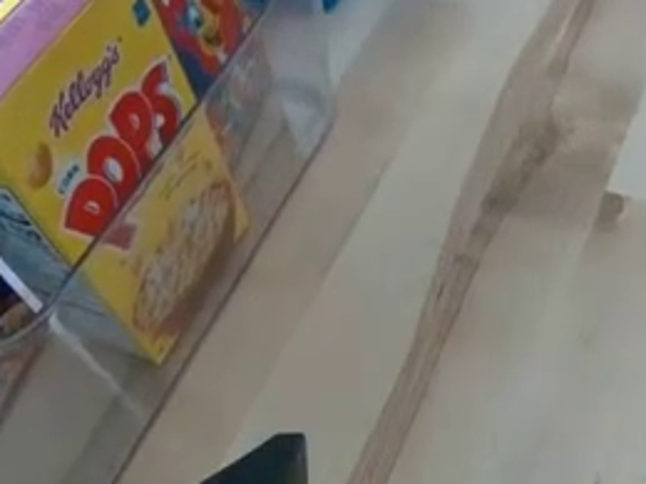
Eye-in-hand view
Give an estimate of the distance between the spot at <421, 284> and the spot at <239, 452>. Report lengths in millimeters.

Approximately 91mm.

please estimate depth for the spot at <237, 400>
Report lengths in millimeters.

Approximately 288mm.

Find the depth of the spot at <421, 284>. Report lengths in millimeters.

Approximately 303mm.

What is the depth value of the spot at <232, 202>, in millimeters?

Approximately 315mm.

